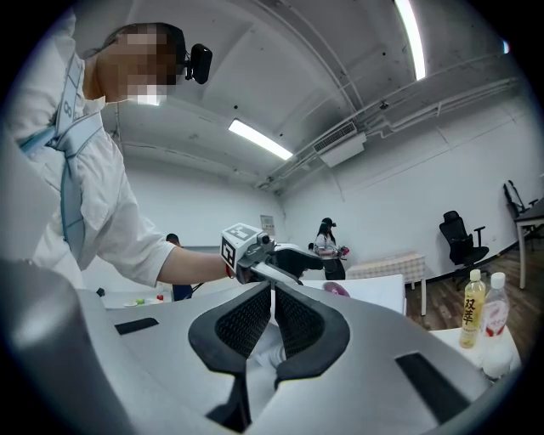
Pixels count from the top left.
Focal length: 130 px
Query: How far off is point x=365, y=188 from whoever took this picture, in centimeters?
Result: 228.4
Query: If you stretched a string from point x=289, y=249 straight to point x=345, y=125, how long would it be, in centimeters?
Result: 255.9
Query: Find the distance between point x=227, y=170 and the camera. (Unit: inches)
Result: 103.4
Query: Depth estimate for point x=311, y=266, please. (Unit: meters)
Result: 0.233
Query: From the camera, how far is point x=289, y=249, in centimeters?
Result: 26.0
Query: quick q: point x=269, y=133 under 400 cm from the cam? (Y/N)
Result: Y
